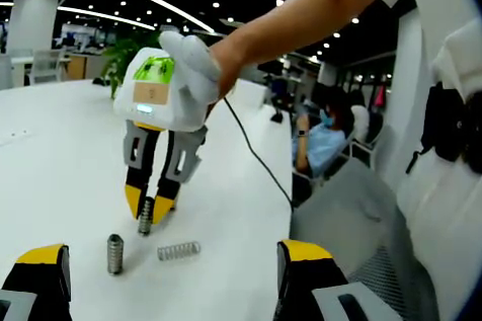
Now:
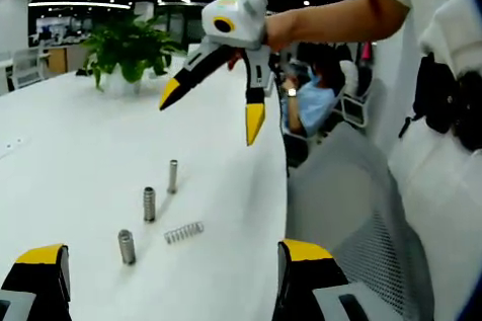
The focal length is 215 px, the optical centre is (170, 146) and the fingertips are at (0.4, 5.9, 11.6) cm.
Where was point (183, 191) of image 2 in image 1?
[182, 210]
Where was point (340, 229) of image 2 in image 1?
[342, 264]
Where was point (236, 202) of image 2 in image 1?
[237, 226]
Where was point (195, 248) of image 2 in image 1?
[190, 269]
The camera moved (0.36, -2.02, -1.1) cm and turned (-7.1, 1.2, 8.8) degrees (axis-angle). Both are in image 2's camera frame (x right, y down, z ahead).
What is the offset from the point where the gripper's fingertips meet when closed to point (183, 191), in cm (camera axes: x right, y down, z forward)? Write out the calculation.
In image 1: (182, 210)
Lens distortion: small
With the camera's turn undone = (182, 210) rotated by (7.1, -1.2, -8.8) degrees = (185, 180)
Parallax in y = 180 − 191 = -11 px
Pixels from centre = 180 − 146 = 34 px
Depth = (focal length × move down − pixels from centre × move ahead) / parallax = (215 × (-2.02) − 34 × (-1.1)) / (-11) = (-434.3 − (-37.4)) / (-11) = -396.9 / (-11) = 36.1 cm
Right of the camera ≈ 2.2 cm
Down from the camera ≈ 7.8 cm
From the fingertips = (right, down, depth) − fingertips = (2.2, 7.8, 36.1) − (0.4, 5.9, 11.6) = (1.8, 1.9, 24.5) cm
Between the fingers? no
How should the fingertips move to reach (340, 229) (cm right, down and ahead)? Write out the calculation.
In image 1: (342, 264)
Lens distortion: too large to triangulate
Depth by eye ≈ 21.4 cm
Right of the camera ≈ 23.8 cm
Down from the camera ≈ 11.6 cm
From the fingertips = (right, down, depth) − fingertips = (23.8, 11.6, 21.4) − (0.4, 5.9, 11.6) = (23.4, 5.7, 9.8) cm
Between the fingers? no
